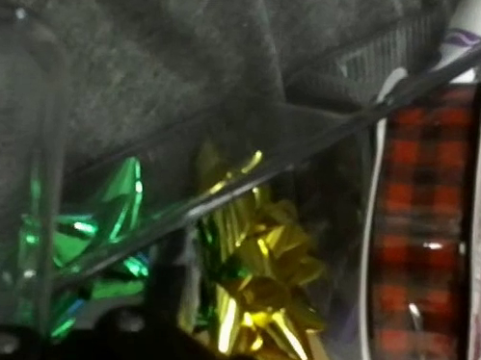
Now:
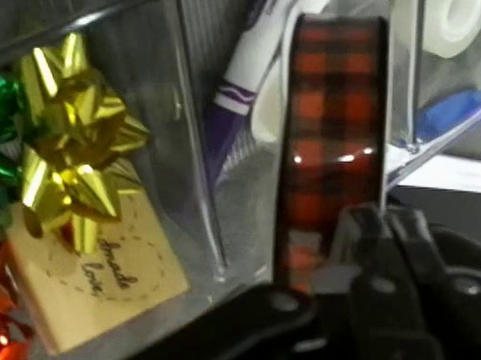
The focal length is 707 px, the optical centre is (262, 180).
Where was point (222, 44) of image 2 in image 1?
hidden
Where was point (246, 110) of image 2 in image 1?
hidden
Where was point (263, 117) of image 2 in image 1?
hidden
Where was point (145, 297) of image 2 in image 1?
out of view
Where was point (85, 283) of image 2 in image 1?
out of view
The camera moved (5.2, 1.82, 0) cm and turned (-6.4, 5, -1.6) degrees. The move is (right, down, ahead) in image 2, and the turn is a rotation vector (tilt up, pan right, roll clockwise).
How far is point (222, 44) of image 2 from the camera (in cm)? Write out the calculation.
Same point in image 1: hidden, so can't triangulate
Depth by eye ≈ 27.1 cm
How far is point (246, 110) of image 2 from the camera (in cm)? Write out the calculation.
Same point in image 1: hidden, so can't triangulate
Depth by eye ≈ 28.1 cm
